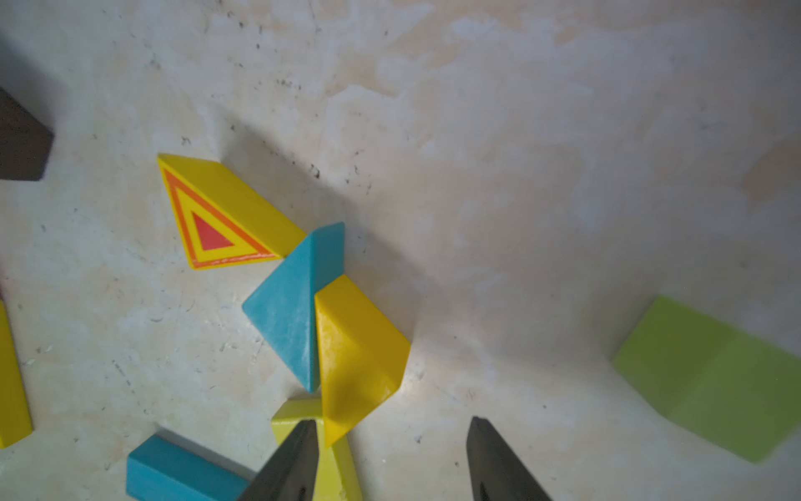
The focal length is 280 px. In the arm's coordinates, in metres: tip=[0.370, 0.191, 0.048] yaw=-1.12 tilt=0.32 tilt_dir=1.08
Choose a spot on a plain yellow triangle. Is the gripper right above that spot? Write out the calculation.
Plain yellow triangle: pixel (360, 356)
Going straight down, the gripper lands at: (411, 370)
Error right in the image ≈ -0.015 m
Error up in the image ≈ 0.020 m
Image right, in the arm's axes = (cos(yaw), sin(yaw)) = (cos(-1.12), sin(-1.12)) = (0.436, -0.900)
Image up, in the arm's axes = (-sin(yaw), cos(yaw)) = (0.900, 0.436)
Move = error right × image right + error up × image up = -0.015 × (0.436, -0.900) + 0.020 × (0.900, 0.436) = (0.011, 0.022) m
Target = tip + move = (0.370, 0.191) + (0.011, 0.022) = (0.381, 0.213) m
Length of the move = √(0.011² + 0.022²) = 0.025 m
Lined up (within 0.02 m)? 0.025 ≥ 0.02, so no
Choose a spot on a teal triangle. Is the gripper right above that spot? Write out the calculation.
Teal triangle: pixel (285, 312)
Going straight down, the gripper lands at: (411, 370)
Error right in the image ≈ -0.043 m
Error up in the image ≈ 0.033 m
Image right, in the arm's axes = (cos(yaw), sin(yaw)) = (cos(-1.12), sin(-1.12)) = (0.436, -0.900)
Image up, in the arm's axes = (-sin(yaw), cos(yaw)) = (0.900, 0.436)
Move = error right × image right + error up × image up = -0.043 × (0.436, -0.900) + 0.033 × (0.900, 0.436) = (0.011, 0.053) m
Target = tip + move = (0.370, 0.191) + (0.011, 0.053) = (0.381, 0.244) m
Length of the move = √(0.011² + 0.053²) = 0.054 m
Lined up (within 0.02 m)? 0.054 ≥ 0.02, so no
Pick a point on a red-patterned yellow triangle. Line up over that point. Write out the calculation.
Red-patterned yellow triangle: pixel (216, 222)
Going straight down, the gripper lands at: (411, 370)
Error right in the image ≈ -0.070 m
Error up in the image ≈ 0.062 m
Image right, in the arm's axes = (cos(yaw), sin(yaw)) = (cos(-1.12), sin(-1.12)) = (0.436, -0.900)
Image up, in the arm's axes = (-sin(yaw), cos(yaw)) = (0.900, 0.436)
Move = error right × image right + error up × image up = -0.070 × (0.436, -0.900) + 0.062 × (0.900, 0.436) = (0.025, 0.090) m
Target = tip + move = (0.370, 0.191) + (0.025, 0.090) = (0.395, 0.281) m
Length of the move = √(0.025² + 0.090²) = 0.093 m
Lined up before the move (within 0.02 m)? 0.093 ≥ 0.02, so no
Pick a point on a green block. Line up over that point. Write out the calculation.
Green block: pixel (710, 377)
Going straight down, the gripper lands at: (411, 370)
Error right in the image ≈ 0.087 m
Error up in the image ≈ 0.026 m, after correcting for the viewing angle (in raw pixels, the point is below the landing spot)
Image right, in the arm's axes = (cos(yaw), sin(yaw)) = (cos(-1.12), sin(-1.12)) = (0.436, -0.900)
Image up, in the arm's axes = (-sin(yaw), cos(yaw)) = (0.900, 0.436)
Move = error right × image right + error up × image up = 0.087 × (0.436, -0.900) + 0.026 × (0.900, 0.436) = (0.061, -0.067) m
Target = tip + move = (0.370, 0.191) + (0.061, -0.067) = (0.431, 0.124) m
Length of the move = √(0.061² + (-0.067)²) = 0.091 m
Lined up before the move (within 0.02 m)? 0.091 ≥ 0.02, so no
